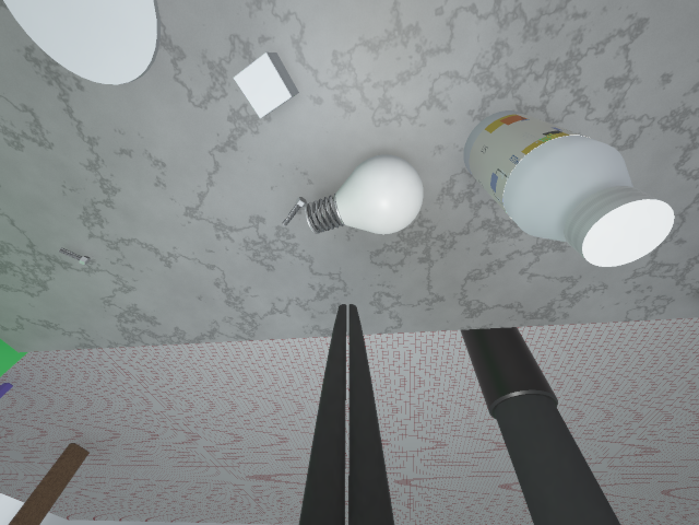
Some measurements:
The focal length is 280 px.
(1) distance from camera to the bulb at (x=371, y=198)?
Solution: 18 cm
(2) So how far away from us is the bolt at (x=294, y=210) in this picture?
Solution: 24 cm
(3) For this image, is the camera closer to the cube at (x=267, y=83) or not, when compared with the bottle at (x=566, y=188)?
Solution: no
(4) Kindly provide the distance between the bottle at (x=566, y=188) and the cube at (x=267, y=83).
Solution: 17 cm
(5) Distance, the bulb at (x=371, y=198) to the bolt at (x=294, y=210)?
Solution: 9 cm
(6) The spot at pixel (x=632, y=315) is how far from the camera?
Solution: 31 cm
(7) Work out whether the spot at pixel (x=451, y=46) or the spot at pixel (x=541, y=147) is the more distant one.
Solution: the spot at pixel (x=451, y=46)
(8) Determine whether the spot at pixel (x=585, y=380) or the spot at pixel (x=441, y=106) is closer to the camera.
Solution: the spot at pixel (x=441, y=106)
